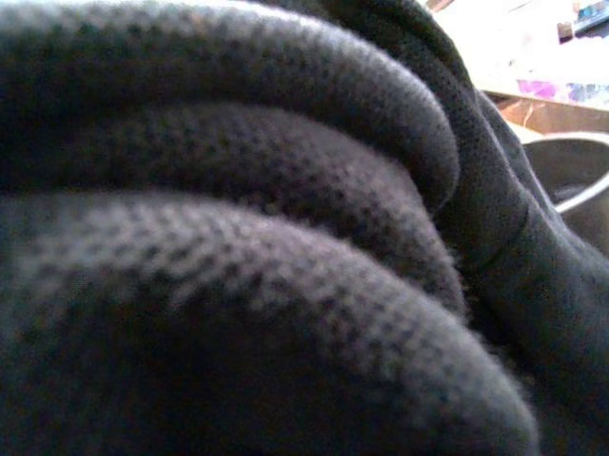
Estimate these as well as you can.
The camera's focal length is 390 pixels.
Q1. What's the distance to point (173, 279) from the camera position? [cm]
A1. 5.3 centimeters.

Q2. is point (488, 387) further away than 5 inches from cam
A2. Nope.

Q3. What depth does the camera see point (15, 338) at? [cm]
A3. 5.0 centimeters.

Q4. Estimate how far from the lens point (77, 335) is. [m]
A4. 0.052 meters.

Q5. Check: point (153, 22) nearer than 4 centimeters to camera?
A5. Nope.

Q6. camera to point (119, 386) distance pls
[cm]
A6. 5.5 centimeters.

